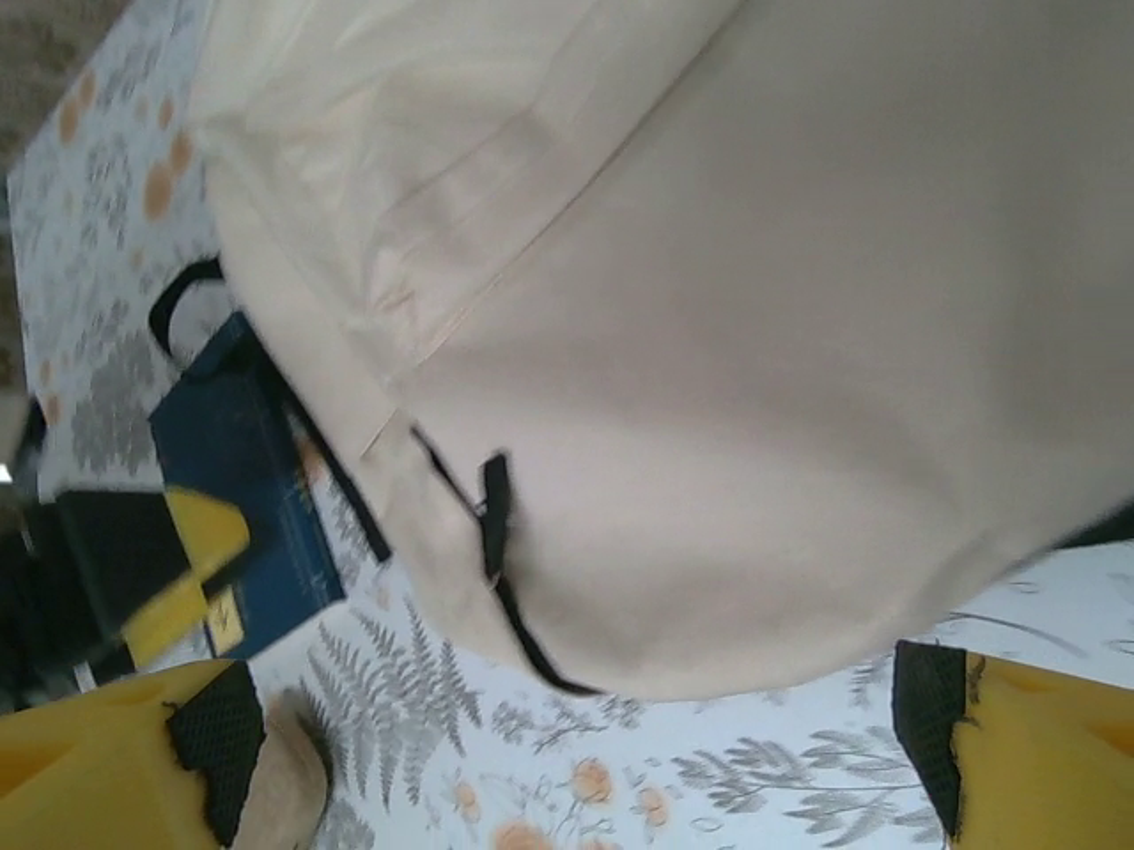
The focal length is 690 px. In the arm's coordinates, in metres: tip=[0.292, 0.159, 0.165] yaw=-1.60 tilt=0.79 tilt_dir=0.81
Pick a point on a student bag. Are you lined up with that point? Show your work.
Student bag: at (780, 303)
Going straight down, the gripper lands at: (801, 586)
Gap right in the image ~ -0.005 m
Gap up in the image ~ 0.071 m
Image right, in the arm's axes = (cos(yaw), sin(yaw)) = (cos(-1.60), sin(-1.60)) = (-0.029, -1.000)
Image up, in the arm's axes = (-sin(yaw), cos(yaw)) = (1.000, -0.029)
Move = gap right * image right + gap up * image up = -0.005 * (-0.029, -1.000) + 0.071 * (1.000, -0.029) = (0.071, 0.003) m
New position = tip + move = (0.292, 0.159) + (0.071, 0.003) = (0.363, 0.162) m
Distance to move = sqrt(0.071**2 + 0.003**2) = 0.071 m
Lined up (within 0.02 m)? 0.071 >= 0.02, so no
